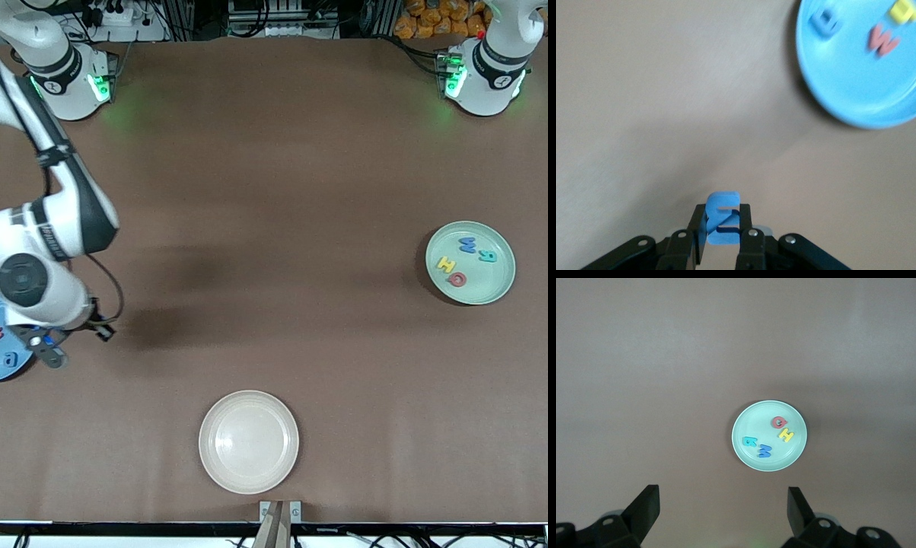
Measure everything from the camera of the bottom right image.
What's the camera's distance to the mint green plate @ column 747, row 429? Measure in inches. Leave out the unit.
23.6
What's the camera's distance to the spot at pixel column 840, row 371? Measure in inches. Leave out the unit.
22.4
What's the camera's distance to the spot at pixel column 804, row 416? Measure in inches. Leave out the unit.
23.5
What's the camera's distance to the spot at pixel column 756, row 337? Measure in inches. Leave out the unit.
21.6
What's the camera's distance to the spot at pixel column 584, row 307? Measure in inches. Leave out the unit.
20.8
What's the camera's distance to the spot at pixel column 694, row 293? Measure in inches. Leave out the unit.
20.7
